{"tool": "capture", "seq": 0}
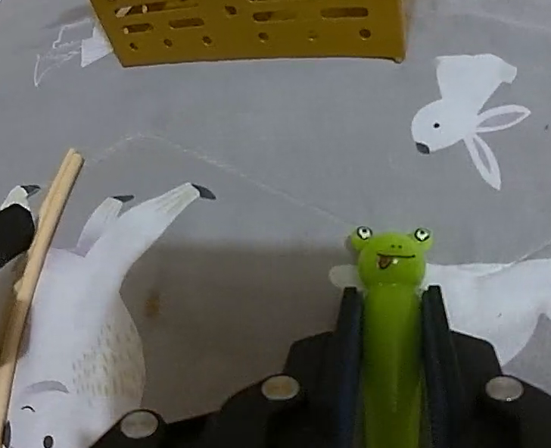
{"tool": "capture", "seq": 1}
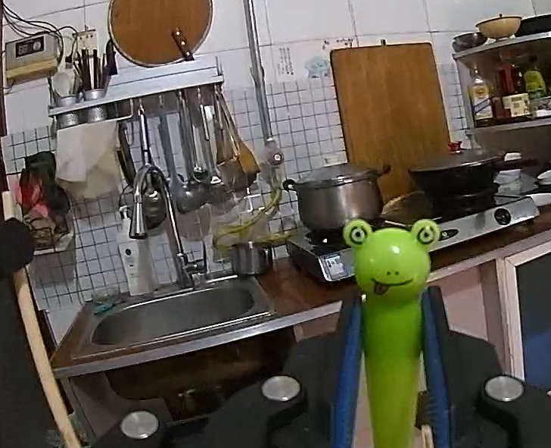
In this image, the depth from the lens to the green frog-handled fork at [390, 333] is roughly 10.7 cm.
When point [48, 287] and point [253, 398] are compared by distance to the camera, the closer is point [253, 398].
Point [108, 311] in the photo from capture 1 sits 135.5 cm from the camera.
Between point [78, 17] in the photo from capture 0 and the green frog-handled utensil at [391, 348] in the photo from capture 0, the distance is 29.6 cm.
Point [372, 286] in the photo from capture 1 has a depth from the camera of 10.7 cm.
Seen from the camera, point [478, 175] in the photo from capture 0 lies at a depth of 13.9 cm.
